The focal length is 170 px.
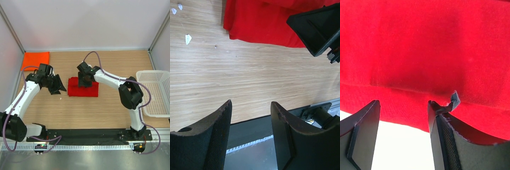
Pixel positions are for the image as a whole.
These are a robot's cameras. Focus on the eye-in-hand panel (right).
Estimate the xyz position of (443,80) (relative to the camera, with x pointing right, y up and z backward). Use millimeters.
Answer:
(15, 4, -147)

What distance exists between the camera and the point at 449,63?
0.14 meters

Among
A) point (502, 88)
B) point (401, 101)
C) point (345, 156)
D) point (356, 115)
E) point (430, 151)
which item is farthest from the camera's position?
point (430, 151)

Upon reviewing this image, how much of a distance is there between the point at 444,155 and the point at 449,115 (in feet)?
0.09

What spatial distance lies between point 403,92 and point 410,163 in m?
0.15

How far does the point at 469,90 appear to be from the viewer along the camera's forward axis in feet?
0.48

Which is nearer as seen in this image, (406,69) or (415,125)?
(406,69)

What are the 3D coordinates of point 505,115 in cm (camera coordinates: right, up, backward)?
(7.5, -2.8, -16.4)

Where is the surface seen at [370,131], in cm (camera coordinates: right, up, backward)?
(-3.7, -3.2, -11.1)

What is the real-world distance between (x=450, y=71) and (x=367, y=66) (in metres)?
0.07

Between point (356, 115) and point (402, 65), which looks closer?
point (356, 115)

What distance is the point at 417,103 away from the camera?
169 mm

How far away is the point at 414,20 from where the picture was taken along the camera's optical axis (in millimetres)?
140

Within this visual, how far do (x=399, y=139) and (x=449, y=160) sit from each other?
0.18 m

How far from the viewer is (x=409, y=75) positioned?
0.487 ft

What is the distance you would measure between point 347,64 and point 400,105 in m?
0.07

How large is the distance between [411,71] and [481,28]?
6.6 cm

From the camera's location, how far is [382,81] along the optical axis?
0.15 meters

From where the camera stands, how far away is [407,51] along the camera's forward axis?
0.473 ft

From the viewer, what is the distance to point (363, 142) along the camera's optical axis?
95 mm

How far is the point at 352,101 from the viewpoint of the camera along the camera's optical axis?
0.18 m

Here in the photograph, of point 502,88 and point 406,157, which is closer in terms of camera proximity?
point 502,88

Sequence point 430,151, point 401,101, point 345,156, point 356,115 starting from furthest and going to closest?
point 430,151 > point 401,101 > point 356,115 > point 345,156
